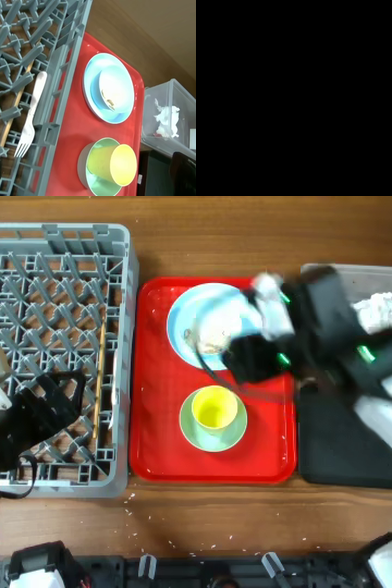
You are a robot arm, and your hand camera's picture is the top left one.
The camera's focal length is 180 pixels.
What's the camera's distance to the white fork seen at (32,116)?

11.4 inches.

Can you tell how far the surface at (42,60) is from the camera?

13.5 inches, roughly.

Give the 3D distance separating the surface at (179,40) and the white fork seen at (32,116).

roughly 25.6 inches

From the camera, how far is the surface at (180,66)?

The depth is 33.1 inches.

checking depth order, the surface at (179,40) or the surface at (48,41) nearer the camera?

That would be the surface at (48,41).

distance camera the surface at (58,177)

Somewhere near 13.2 inches.

